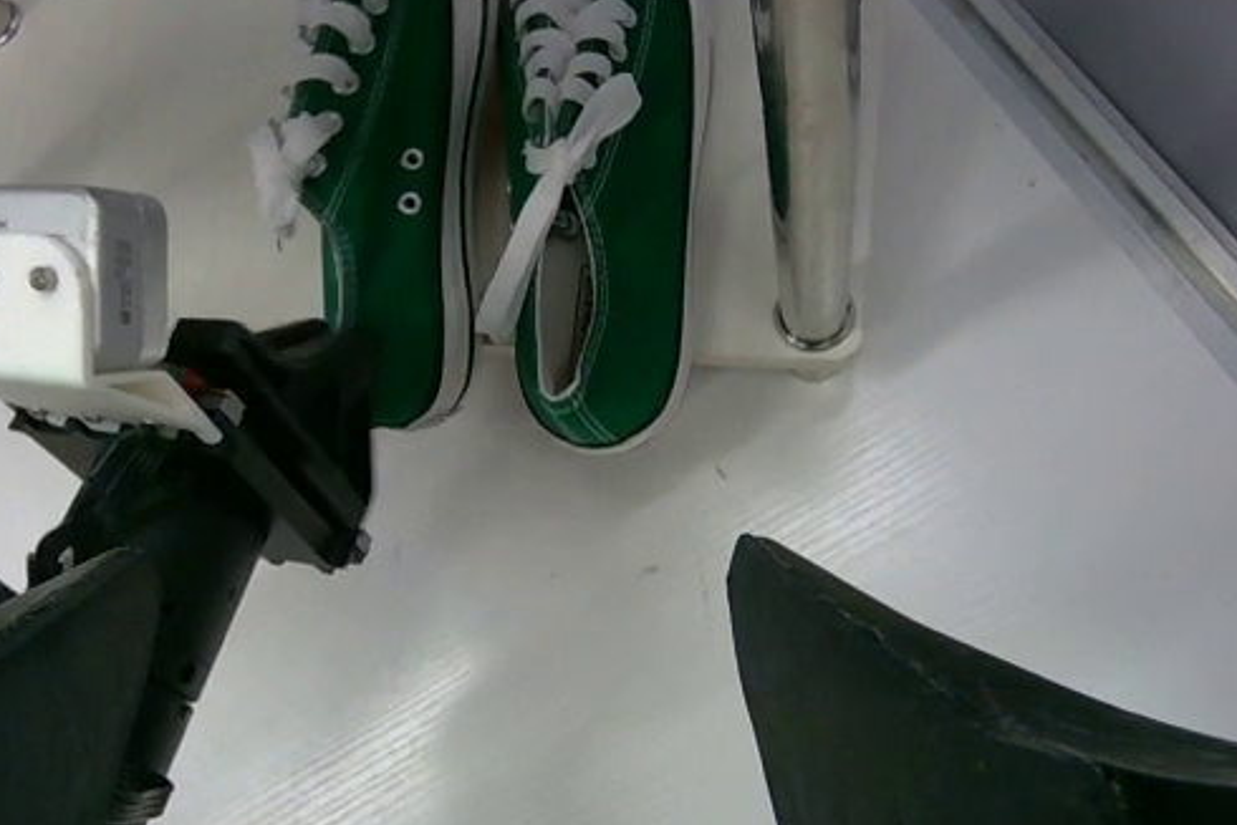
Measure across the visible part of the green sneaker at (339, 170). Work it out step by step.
Actual span ≈ 8.8 cm
Opposite edges: (254, 165), (473, 180)
Apparent span = √((473 - 254)² + (180 - 165)²) = 220 px
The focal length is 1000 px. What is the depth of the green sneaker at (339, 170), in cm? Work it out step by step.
Depth = focal length × actual span / apparent span = 1000 × 8.8 / 220 = 40.0 cm
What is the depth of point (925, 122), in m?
0.463
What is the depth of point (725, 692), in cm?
44.1
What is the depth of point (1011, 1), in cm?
47.7
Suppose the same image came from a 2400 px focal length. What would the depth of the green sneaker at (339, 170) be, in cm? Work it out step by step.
Depth = focal length × actual span / apparent span = 2400 × 8.8 / 220 = 96.0 cm
